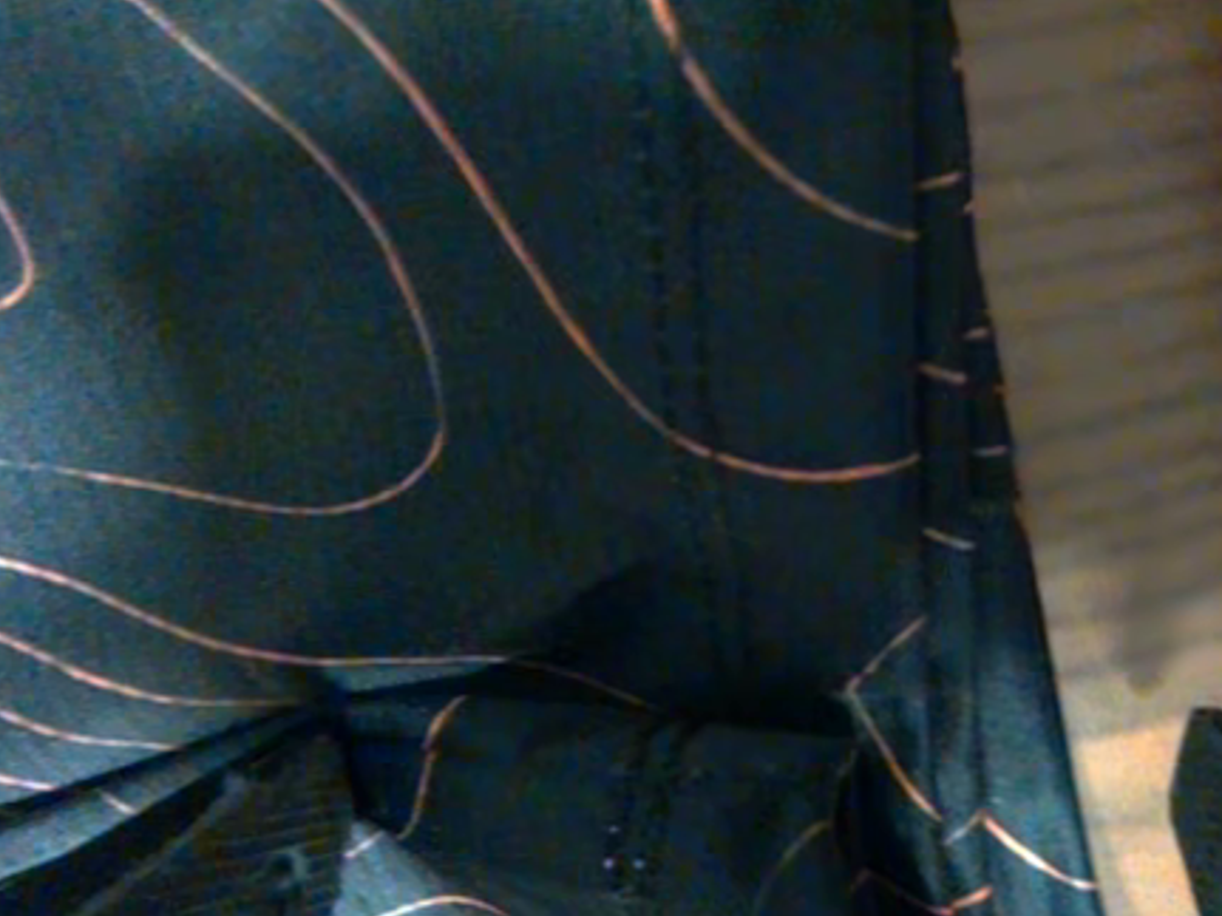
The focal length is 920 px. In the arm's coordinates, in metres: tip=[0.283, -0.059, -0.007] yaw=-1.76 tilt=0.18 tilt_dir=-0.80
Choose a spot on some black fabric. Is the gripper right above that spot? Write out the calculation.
Black fabric: pixel (429, 409)
Going straight down, the gripper lands at: (749, 790)
Gap right in the picture ~ -0.029 m
Gap up in the picture ~ 0.040 m
Picture right, in the arm's axes = (cos(yaw), sin(yaw)) = (cos(-1.76), sin(-1.76)) = (-0.188, -0.982)
Picture up, in the arm's axes = (-sin(yaw), cos(yaw)) = (0.982, -0.188)
Move = gap right * picture right + gap up * picture up = -0.029 * (-0.188, -0.982) + 0.040 * (0.982, -0.188) = (0.045, 0.021) m
New position = tip + move = (0.283, -0.059) + (0.045, 0.021) = (0.328, -0.038) m
Length of the move = sqrt(0.045**2 + 0.021**2) = 0.050 m
Lined up (within 0.02 m)? 0.050 >= 0.02, so no
